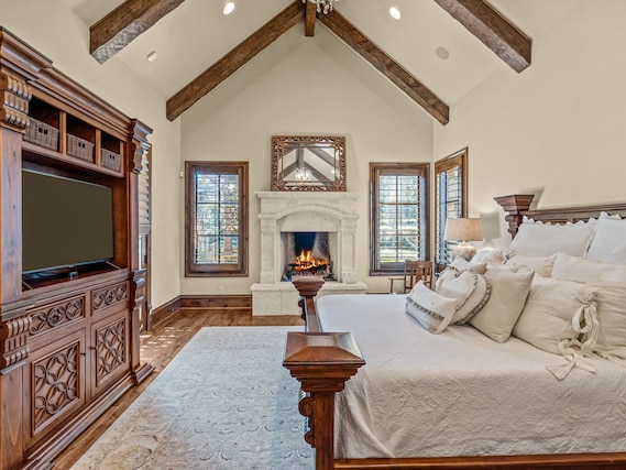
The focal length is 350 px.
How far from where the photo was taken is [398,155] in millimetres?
5802

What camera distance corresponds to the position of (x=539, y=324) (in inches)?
67.4

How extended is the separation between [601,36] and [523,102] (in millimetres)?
916

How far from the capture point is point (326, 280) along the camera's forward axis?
5838mm

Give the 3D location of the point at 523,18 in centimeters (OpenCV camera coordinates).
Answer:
(196, -202, 328)

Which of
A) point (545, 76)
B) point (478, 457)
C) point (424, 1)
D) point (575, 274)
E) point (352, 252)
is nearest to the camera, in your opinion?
point (478, 457)

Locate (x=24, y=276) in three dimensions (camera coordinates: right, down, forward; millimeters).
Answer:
(-1680, 244, 2078)

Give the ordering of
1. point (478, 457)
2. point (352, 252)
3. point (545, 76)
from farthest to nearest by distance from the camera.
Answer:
point (352, 252) → point (545, 76) → point (478, 457)

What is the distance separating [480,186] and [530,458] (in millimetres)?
3584

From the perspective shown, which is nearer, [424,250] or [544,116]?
[544,116]

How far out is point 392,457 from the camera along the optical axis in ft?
4.38

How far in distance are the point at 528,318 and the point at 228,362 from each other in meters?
2.59

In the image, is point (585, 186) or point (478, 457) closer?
point (478, 457)

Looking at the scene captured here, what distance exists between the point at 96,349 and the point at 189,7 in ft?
11.2

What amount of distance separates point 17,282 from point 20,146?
0.67 meters

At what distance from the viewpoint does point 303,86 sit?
5654mm

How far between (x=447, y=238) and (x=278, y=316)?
2.63m

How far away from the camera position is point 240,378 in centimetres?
301

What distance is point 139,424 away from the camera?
91.3 inches

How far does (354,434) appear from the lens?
1.34m

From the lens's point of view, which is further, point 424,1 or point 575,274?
point 424,1

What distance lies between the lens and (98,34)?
322 cm

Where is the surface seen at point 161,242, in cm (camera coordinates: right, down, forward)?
(-209, 11, 490)
